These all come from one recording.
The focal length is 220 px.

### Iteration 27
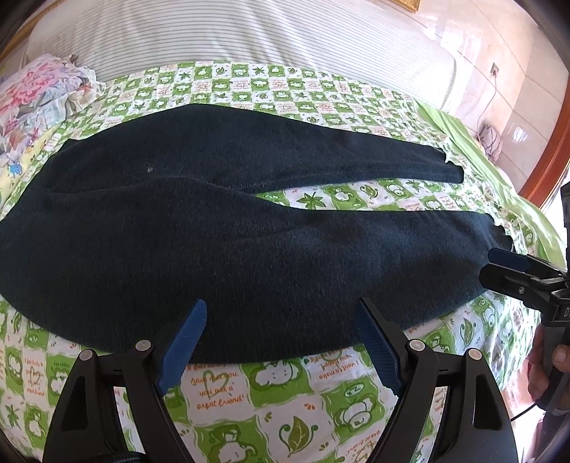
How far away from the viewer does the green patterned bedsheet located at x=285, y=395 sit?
112mm

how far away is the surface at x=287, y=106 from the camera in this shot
380mm

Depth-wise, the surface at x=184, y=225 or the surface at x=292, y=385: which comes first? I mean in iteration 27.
the surface at x=292, y=385

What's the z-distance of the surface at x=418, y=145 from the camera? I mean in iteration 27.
354mm


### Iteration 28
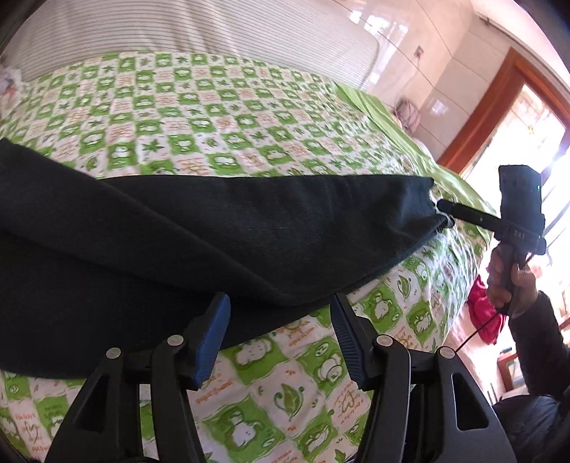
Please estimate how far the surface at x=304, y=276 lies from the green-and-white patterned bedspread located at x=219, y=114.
303mm

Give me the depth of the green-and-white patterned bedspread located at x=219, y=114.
327mm

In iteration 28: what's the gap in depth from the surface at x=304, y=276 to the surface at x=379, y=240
51mm


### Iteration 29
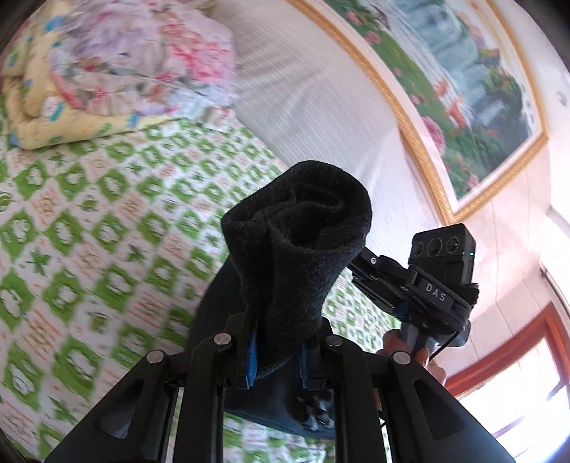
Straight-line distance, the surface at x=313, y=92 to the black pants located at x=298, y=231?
542mm

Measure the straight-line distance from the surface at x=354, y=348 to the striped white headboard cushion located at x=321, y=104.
580mm


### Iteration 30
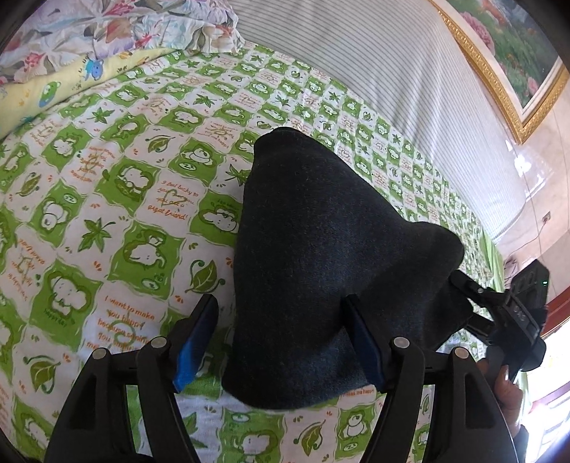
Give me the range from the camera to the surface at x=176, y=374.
59mm

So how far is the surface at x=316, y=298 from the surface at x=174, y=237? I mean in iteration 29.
242mm

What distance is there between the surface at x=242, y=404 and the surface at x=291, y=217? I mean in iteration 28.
157mm

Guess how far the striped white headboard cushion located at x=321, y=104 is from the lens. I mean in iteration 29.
511mm

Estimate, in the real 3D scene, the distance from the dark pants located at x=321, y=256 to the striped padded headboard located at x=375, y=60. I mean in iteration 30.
463mm

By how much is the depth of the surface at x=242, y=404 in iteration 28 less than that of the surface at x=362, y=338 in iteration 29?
415mm

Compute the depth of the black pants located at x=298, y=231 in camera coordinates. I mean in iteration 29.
92mm

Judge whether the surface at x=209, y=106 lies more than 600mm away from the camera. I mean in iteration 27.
no

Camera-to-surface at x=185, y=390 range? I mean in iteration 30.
85mm

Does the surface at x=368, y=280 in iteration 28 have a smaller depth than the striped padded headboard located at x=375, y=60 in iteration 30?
yes

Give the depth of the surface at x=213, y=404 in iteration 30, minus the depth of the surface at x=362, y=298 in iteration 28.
-110mm

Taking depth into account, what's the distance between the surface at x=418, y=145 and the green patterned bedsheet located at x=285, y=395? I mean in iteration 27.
443mm

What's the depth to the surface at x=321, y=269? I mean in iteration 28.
184mm

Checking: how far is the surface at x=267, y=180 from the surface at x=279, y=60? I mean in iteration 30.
367mm

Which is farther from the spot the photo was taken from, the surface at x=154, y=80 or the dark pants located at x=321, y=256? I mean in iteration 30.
the surface at x=154, y=80

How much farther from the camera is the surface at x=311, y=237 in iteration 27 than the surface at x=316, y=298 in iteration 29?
96mm

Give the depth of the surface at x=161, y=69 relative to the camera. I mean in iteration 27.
349mm

